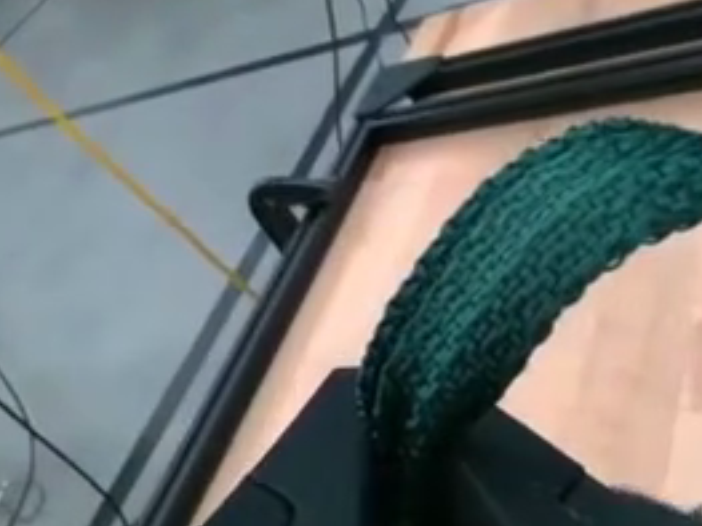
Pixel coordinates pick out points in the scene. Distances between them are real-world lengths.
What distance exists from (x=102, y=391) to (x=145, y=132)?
1342 mm

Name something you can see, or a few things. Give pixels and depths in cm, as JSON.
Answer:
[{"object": "woven green handle strap", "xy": [388, 436], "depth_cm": 9.0}]

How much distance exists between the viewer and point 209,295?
87.63 inches

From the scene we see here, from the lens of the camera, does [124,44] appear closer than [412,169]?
No

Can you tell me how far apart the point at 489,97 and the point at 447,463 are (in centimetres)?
56.8

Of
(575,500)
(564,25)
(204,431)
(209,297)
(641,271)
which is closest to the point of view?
(575,500)

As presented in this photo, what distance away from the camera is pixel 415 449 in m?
0.088

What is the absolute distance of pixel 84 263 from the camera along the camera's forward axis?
2688 millimetres

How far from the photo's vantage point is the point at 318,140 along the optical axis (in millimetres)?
2524

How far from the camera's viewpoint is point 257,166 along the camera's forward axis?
2.598 m

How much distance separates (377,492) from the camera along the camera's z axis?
8.9 centimetres

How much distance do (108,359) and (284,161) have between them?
30.18 inches

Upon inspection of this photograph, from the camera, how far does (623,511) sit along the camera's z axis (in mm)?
70

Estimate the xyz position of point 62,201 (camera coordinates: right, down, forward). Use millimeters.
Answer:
(-1064, -226, 3115)

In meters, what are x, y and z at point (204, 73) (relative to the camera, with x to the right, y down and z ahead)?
(-0.577, -0.739, 3.330)

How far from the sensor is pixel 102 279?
2.559 meters

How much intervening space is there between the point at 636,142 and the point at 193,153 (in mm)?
2849

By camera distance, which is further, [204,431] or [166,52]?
[166,52]
